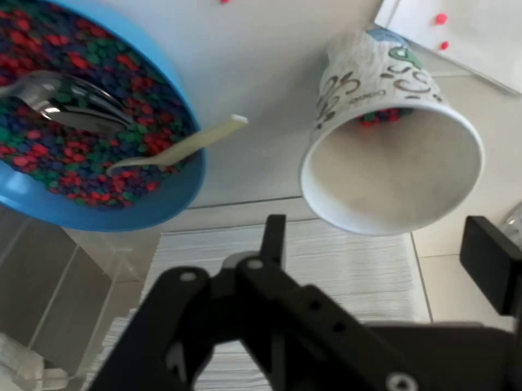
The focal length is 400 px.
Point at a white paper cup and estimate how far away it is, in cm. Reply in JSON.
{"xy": [390, 174], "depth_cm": 24.6}
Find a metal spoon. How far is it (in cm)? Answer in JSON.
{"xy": [56, 93], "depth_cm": 24.8}
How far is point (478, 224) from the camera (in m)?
0.150
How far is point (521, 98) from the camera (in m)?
0.291
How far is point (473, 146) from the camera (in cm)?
18.2
